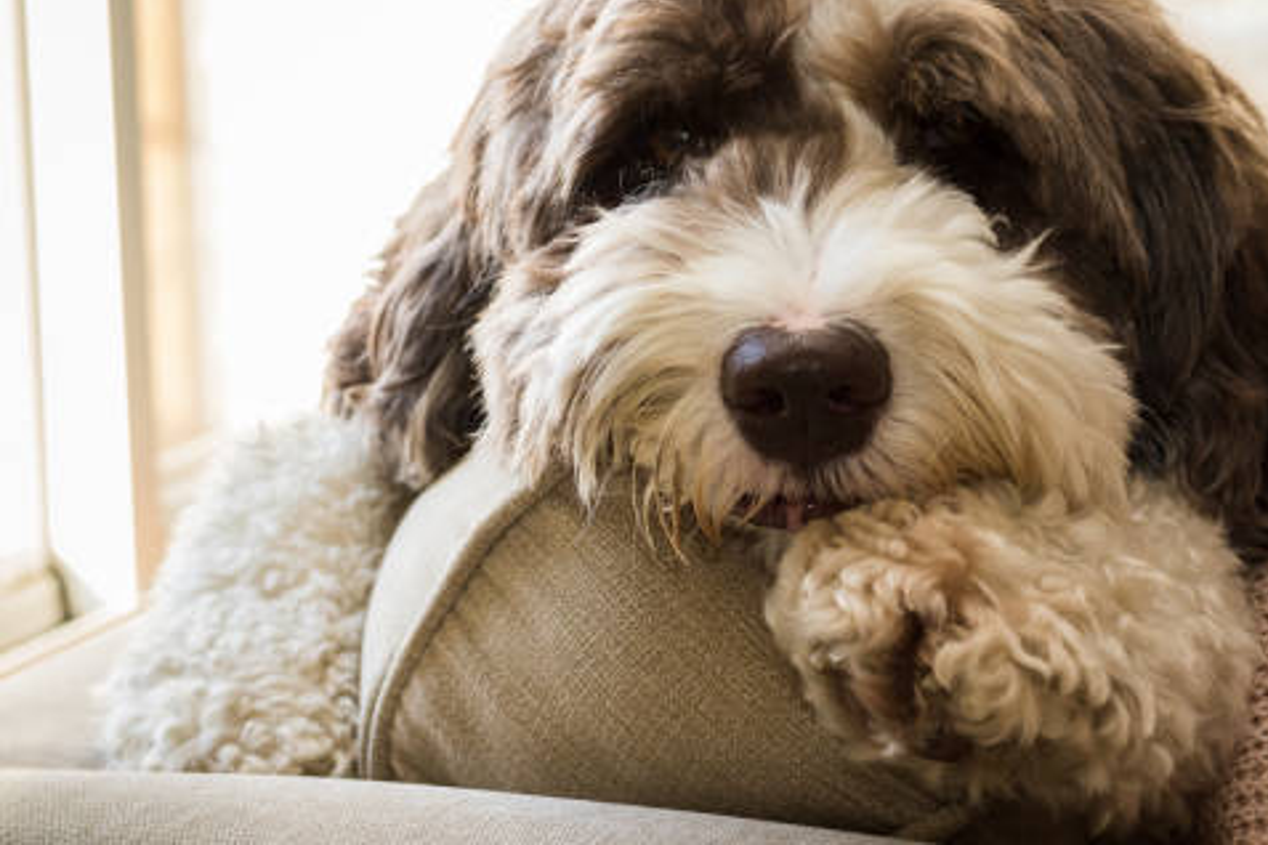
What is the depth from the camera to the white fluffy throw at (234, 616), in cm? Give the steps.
Edges: (305, 411), (305, 775)
True span across the line of sight ≈ 9.2 cm
Apparent span = 775 − 411 = 364 px
Focal length ≈ 2840 px
Distance from the camera = focal length × true span ÷ apparent span = 2840 × 9.2 ÷ 364 = 71.8 cm
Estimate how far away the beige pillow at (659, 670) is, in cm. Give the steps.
Edges: (360, 749), (957, 817)
True span across the line of sight ≈ 14.1 cm
Apparent span = √((957 − 360)² + (817 − 749)²) = 601 px
Distance from the camera = focal length × true span ÷ apparent span = 2840 × 14.1 ÷ 601 = 66.6 cm
